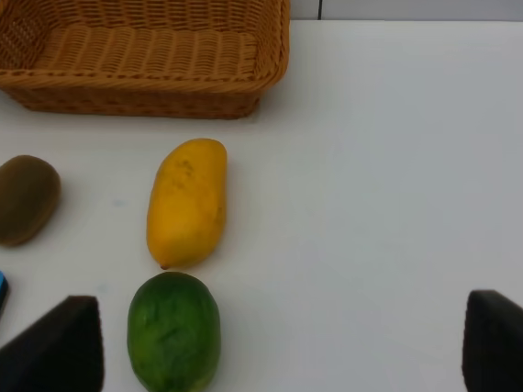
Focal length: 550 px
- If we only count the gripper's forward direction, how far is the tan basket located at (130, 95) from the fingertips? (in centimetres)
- 38.1 centimetres more.
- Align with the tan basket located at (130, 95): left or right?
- For the tan basket located at (130, 95), it's left.
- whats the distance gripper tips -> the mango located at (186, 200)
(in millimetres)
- Close to 294 millimetres.
